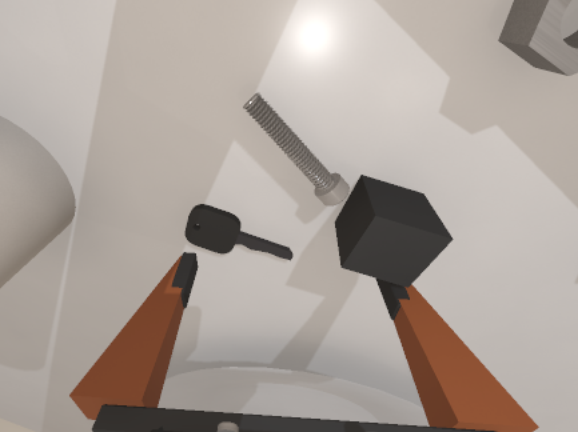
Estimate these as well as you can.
What side-to-side motion aligns the claw with the nut? Use meters.
right 0.057 meters
left or right for the key
left
from the fingertips, is the plate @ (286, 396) under 0.091 meters away
no
